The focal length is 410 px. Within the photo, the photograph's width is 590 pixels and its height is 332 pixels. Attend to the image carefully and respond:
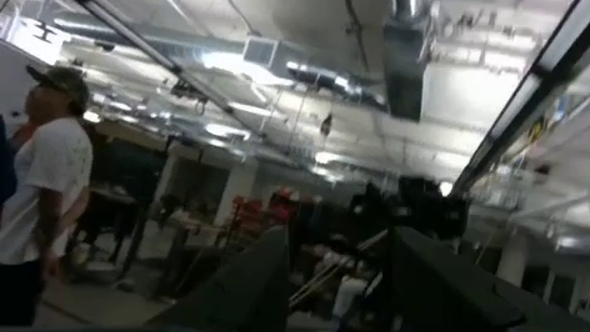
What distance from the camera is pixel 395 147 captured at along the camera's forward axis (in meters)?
5.08

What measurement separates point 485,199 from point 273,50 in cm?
299.7

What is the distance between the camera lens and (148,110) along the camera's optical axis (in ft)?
17.26

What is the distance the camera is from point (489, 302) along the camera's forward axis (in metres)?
0.06

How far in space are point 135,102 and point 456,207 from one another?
5.27 meters

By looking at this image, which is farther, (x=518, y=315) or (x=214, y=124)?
(x=214, y=124)

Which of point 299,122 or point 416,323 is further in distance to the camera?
point 299,122

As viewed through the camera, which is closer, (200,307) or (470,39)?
(200,307)

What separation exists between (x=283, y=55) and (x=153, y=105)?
204.6cm

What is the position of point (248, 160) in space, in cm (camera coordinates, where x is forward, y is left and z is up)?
(549.0, 62.9, 7.4)

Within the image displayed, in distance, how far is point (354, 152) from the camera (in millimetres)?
5209

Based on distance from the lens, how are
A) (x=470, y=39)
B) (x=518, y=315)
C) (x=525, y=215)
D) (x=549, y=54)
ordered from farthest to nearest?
(x=525, y=215) > (x=470, y=39) > (x=549, y=54) > (x=518, y=315)

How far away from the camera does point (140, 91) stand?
523.3 cm

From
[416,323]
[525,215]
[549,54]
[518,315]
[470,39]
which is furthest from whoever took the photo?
[525,215]

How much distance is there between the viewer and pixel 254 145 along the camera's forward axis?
5426mm

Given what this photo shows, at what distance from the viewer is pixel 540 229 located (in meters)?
4.40

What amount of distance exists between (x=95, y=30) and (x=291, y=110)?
7.816 ft

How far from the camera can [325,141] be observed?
5218mm

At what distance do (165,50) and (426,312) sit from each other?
15.450 ft

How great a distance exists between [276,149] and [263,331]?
5.38 metres

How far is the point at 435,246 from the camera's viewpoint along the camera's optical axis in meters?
0.09

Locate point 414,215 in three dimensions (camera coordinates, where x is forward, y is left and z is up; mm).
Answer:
(578, -172, -71)

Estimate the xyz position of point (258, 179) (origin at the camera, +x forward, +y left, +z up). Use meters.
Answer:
(5.438, 0.490, -0.177)
